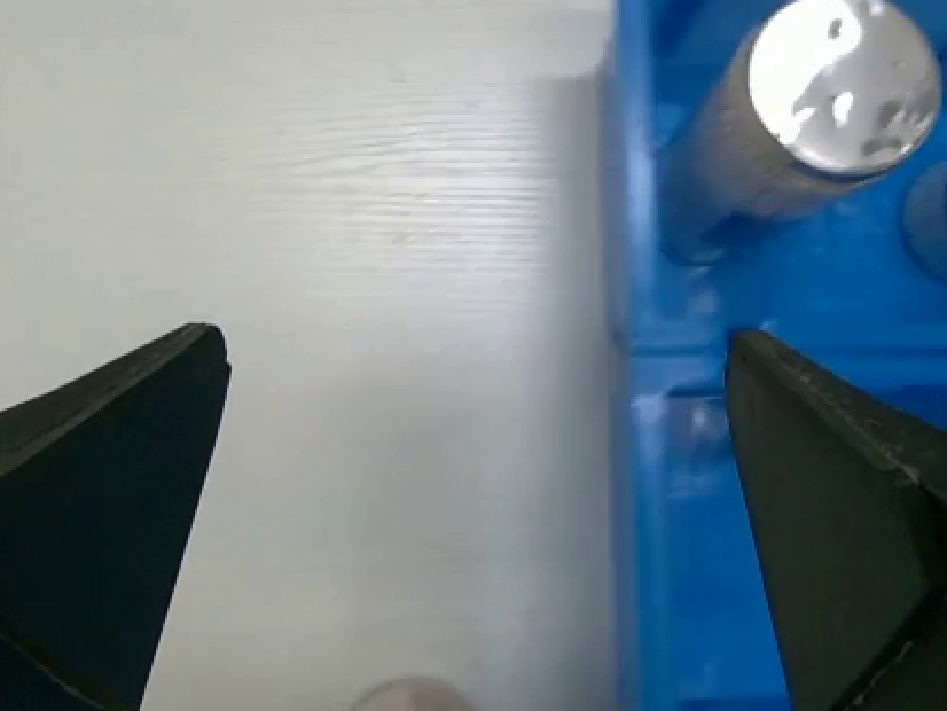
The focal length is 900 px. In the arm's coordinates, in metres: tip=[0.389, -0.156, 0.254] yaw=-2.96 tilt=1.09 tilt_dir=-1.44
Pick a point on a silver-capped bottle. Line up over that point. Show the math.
Silver-capped bottle: at (828, 95)
Going straight down, the gripper lands at: (442, 401)
Gap right in the image ≈ 0.105 m
Gap up in the image ≈ 0.081 m
Image right, in the arm's axes = (cos(yaw), sin(yaw)) = (cos(-2.96), sin(-2.96)) = (-0.984, -0.181)
Image up, in the arm's axes = (-sin(yaw), cos(yaw)) = (0.181, -0.984)
Move = gap right · image right + gap up · image up = 0.105 · (-0.984, -0.181) + 0.081 · (0.181, -0.984) = (-0.089, -0.099) m
Target = tip + move = (0.389, -0.156) + (-0.089, -0.099) = (0.300, -0.255) m
Distance to move = √((-0.089)² + (-0.099)²) = 0.133 m
Lined up before moving (within 0.02 m)? 0.133 ≥ 0.02, so no
